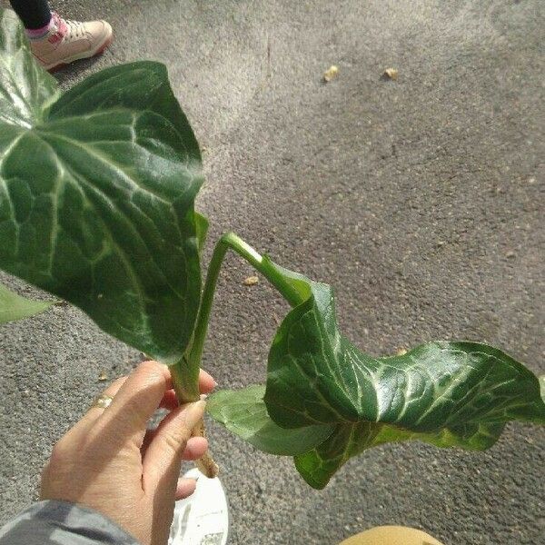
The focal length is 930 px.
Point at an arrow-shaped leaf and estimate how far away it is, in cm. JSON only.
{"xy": [387, 387], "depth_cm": 62.6}
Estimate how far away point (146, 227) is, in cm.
51.6
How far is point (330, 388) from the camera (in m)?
0.583
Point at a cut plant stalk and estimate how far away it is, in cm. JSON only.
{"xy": [195, 352], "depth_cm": 71.0}
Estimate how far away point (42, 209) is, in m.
0.517
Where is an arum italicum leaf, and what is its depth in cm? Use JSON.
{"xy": [260, 423], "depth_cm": 67.8}
